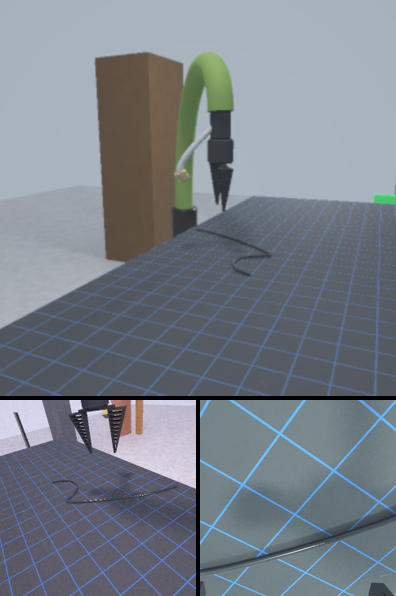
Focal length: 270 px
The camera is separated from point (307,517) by 8.3 inches.
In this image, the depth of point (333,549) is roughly 9.1 inches.
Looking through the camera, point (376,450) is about 7.3 inches away.
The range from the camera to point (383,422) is 6.8 inches.
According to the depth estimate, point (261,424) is 6.7 inches from the camera.
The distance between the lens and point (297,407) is 6.5 inches.
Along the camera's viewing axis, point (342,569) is 9.6 inches out.
